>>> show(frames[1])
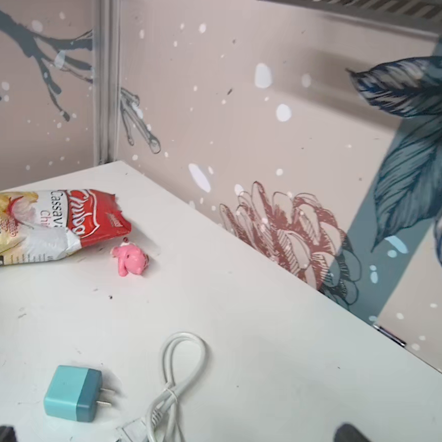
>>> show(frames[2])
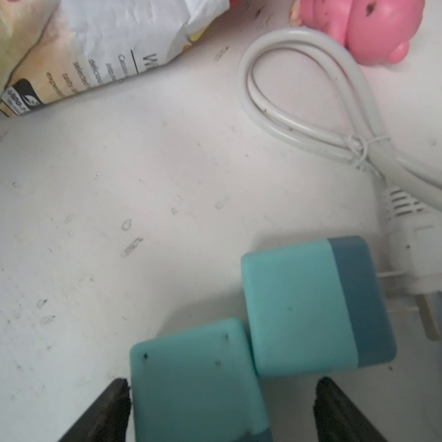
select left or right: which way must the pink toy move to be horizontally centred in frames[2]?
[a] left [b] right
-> a
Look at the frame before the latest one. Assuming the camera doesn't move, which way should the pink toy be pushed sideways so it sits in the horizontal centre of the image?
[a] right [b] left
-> a
